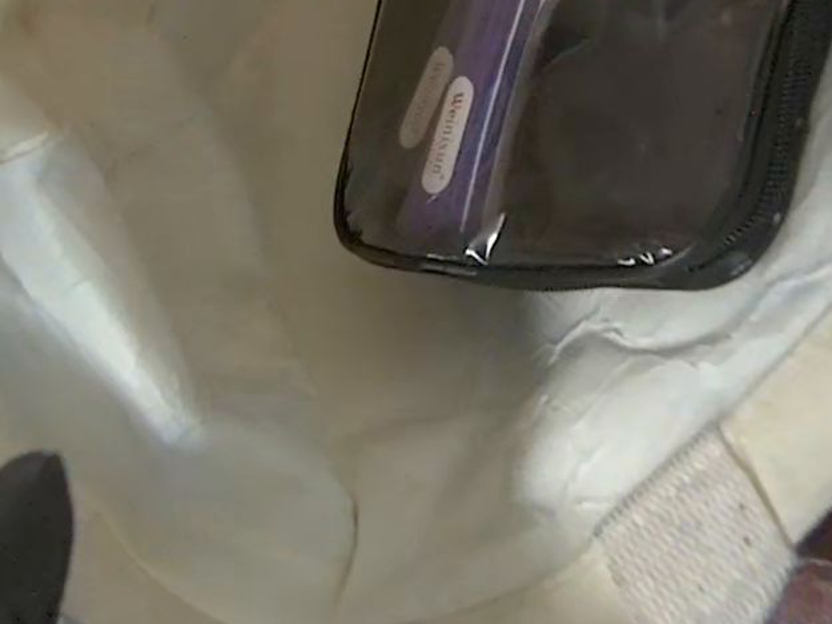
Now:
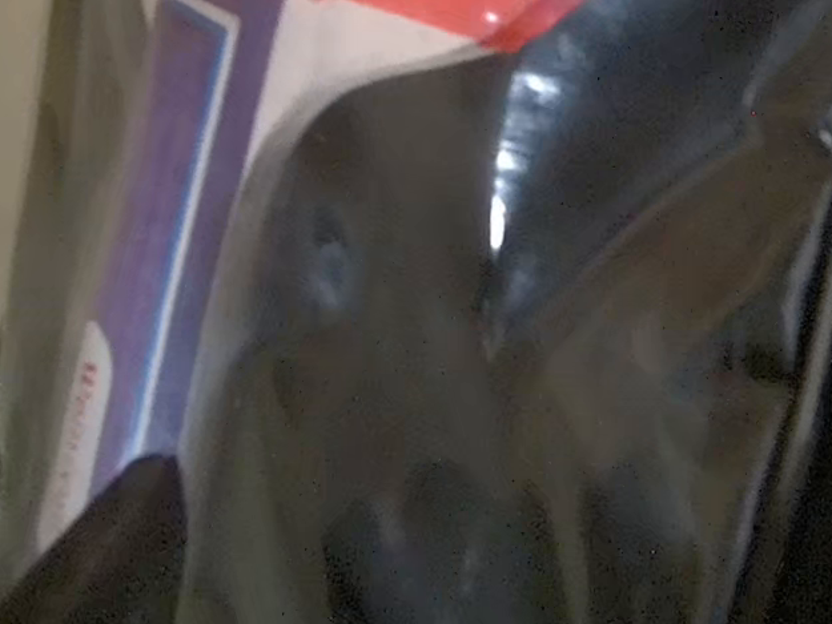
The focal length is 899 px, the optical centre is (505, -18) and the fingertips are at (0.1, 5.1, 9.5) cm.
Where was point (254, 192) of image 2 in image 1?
[550, 1]
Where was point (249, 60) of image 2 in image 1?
out of view
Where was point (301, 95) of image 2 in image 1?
out of view
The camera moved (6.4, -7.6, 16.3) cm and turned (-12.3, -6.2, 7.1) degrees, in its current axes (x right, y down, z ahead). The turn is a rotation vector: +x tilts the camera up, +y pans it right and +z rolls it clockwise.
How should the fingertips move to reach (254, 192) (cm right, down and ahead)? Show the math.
In image 1: (550, 1)
Lens distortion: small
Corrected for the turn = (550, 1) rotated by (12.3, 6.2, -7.1) degrees = (640, -207)
Disparity in y = -207 − 192 = -399 px
Pixels from centre = -207 − (-18) = -189 px
Depth = (focal length × move down − pixels from centre × move ahead) / disparity = (899 × (-7.6) − (-189) × 16.3) / (-399) = (-6832.4 − (-3080.7)) / (-399) = -3751.7 / (-399) = 9.4 cm
Right of the camera ≈ -2.6 cm
Down from the camera ≈ 2.0 cm
From the fingertips = (right, down, depth) − fingertips = (-2.6, 2.0, 9.4) − (0.1, 5.1, 9.5) = (-2.7, -3.1, -0.1) cm
Would closing now pinch that exact spot? no
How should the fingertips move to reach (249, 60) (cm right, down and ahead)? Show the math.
In image 1: out of view, so can't triangulate
Depth by eye ≈ 10.3 cm
Right of the camera = (x − centre x) × depth / focal length = (249 − 505) × 10.3 / 899 = -2.9 cm
Down from the camera = (y − centre y) × depth / focal length = (60 − (-18)) × 10.3 / 899 = 0.9 cm
From the fingertips = (right, down, depth) − fingertips = (-2.9, 0.9, 10.3) − (0.1, 5.1, 9.5) = (-3.0, -4.2, 0.8) cm
Would closing now pinch that exact spot? no
